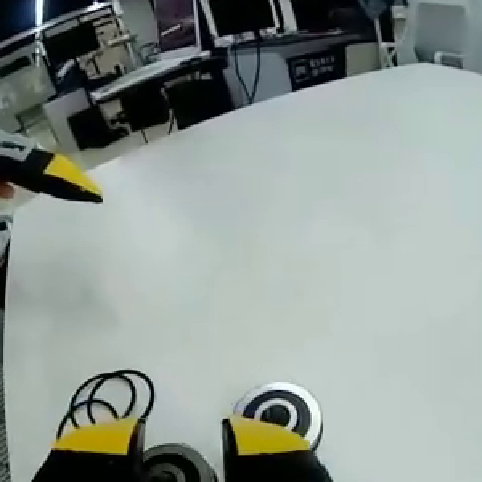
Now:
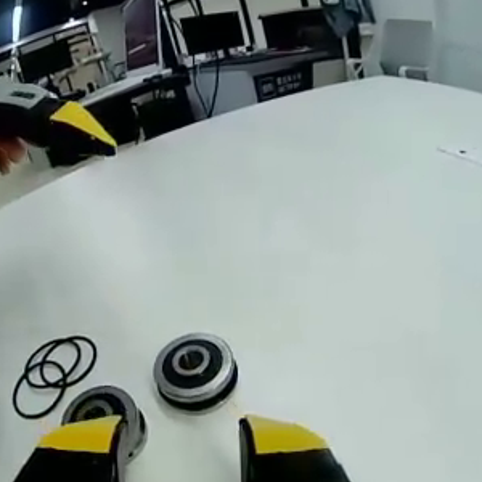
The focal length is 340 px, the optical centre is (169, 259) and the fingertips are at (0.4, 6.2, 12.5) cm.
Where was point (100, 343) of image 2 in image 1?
[155, 378]
